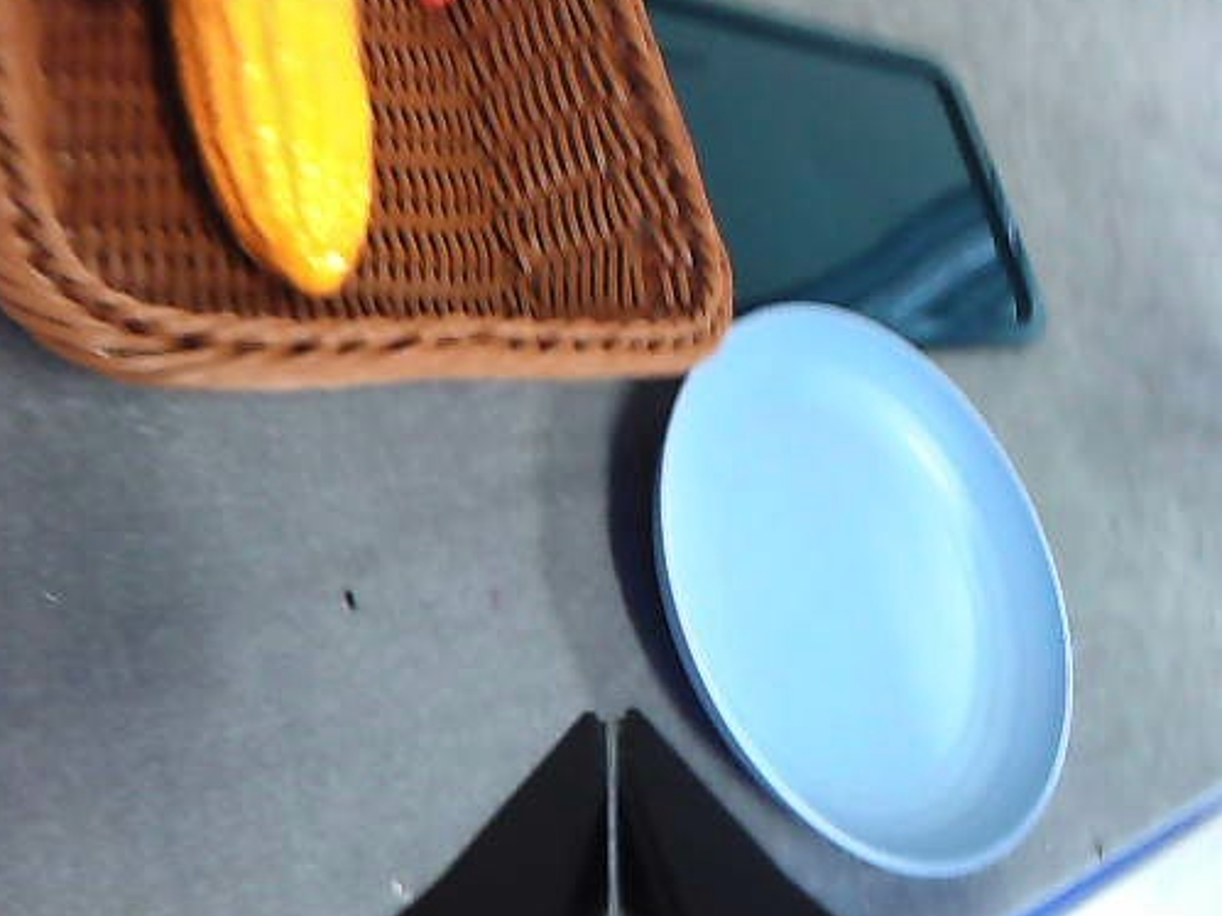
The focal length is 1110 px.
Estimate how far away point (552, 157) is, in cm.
35.0
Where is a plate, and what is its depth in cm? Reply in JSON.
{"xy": [865, 584], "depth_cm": 41.7}
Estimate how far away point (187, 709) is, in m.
0.26
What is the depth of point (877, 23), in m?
0.58
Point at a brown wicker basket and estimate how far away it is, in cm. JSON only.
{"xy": [525, 206], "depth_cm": 35.3}
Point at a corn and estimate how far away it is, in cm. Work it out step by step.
Location: (270, 69)
Edges: (186, 98), (362, 72)
Span in pixels = √((362 - 186)² + (98 - 72)²) = 178 px
Real span ≈ 4.3 cm
Depth = focal length · real span / span in pixels = 1110 · 4.3 / 178 = 26.8 cm
